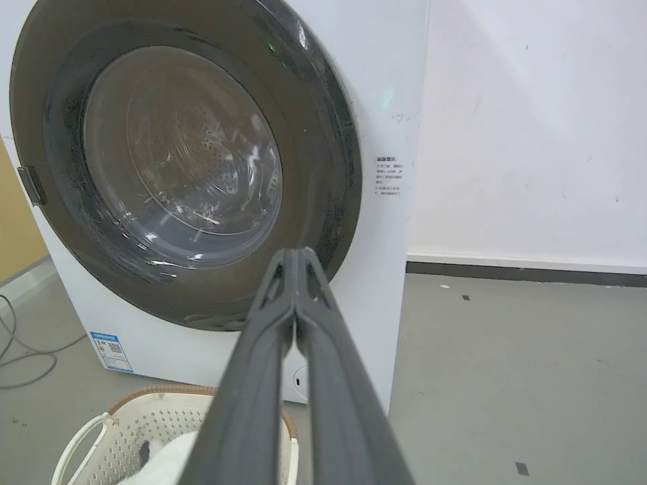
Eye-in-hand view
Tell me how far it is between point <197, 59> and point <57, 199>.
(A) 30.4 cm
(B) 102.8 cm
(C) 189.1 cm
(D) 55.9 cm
A
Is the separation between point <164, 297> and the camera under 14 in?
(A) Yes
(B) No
B
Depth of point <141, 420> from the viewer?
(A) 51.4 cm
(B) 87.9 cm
A
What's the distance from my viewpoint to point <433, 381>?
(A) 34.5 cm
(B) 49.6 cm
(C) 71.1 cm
C
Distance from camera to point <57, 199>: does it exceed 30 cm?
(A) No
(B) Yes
B
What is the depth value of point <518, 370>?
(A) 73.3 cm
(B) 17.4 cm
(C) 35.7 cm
A
